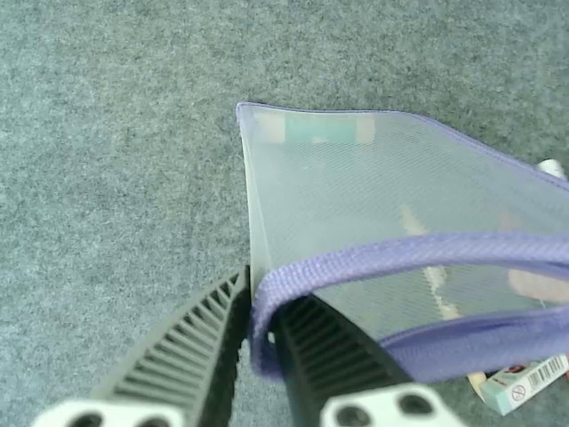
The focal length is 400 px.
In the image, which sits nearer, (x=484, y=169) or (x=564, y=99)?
(x=484, y=169)

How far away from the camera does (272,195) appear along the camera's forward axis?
0.870 ft

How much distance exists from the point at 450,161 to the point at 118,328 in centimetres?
25.4

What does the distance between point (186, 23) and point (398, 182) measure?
0.20m

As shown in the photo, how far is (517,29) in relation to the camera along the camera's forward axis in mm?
303

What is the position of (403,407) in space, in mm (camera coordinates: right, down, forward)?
(23, 37, 76)

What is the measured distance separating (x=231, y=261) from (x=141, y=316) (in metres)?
0.07

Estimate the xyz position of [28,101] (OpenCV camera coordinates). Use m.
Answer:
(-0.187, -0.082, 0.296)

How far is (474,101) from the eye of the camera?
0.30 meters

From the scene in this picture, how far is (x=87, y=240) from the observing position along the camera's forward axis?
0.29 meters

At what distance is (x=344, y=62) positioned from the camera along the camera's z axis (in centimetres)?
30.0

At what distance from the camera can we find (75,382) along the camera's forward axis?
10.89 inches

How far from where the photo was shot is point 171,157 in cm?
29.2

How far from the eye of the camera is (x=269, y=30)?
0.991 feet

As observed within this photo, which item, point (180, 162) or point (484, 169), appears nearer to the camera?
point (484, 169)

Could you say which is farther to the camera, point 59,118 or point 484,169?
point 59,118

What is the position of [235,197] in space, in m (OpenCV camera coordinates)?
(-0.034, -0.011, 0.289)

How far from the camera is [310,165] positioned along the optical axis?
270 millimetres

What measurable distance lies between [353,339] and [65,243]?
255 millimetres

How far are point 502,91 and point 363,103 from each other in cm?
10.4

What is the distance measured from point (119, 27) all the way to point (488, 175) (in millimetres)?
285
